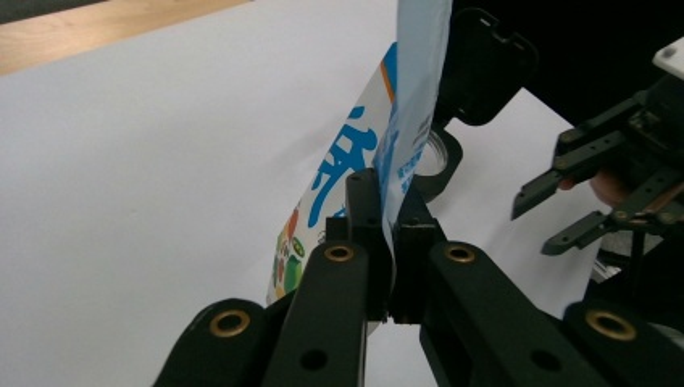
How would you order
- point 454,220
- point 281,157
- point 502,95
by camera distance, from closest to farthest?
point 502,95 < point 281,157 < point 454,220

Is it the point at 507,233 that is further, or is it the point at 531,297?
the point at 507,233

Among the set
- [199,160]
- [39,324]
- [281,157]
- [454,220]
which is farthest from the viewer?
[454,220]

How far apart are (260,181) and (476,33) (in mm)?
208

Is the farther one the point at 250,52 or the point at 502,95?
the point at 250,52

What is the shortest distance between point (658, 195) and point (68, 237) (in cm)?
38.5

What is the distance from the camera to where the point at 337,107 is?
15.16 inches

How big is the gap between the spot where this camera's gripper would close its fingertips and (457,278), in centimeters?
4.8

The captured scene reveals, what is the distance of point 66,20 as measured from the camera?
1.156 ft

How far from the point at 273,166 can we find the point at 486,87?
190 millimetres

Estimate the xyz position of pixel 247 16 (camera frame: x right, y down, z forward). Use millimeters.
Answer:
(-112, -210, 414)

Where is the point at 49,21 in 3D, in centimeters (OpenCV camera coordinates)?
(-29.1, -17.1, 34.5)

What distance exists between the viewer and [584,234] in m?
0.222

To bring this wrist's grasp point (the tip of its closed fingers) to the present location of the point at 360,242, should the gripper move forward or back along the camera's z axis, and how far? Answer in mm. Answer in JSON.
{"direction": "back", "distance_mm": 28}

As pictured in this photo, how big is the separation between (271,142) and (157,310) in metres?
0.171

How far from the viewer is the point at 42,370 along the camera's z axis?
0.651 ft

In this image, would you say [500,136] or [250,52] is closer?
[250,52]

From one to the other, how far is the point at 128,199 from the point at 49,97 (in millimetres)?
116

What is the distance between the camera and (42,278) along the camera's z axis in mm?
220

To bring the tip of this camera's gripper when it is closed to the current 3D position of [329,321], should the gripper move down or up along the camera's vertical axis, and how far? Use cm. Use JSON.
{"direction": "down", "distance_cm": 1.9}

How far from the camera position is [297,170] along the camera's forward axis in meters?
0.325

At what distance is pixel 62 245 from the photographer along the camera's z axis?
0.765 feet

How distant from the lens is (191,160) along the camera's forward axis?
29.6cm

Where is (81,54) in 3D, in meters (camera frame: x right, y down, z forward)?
(-0.237, -0.127, 0.315)

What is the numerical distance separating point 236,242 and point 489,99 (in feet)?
0.747

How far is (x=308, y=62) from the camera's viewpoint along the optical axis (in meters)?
0.408

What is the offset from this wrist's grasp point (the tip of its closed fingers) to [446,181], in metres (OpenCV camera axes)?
(0.068, -0.011, 0.152)
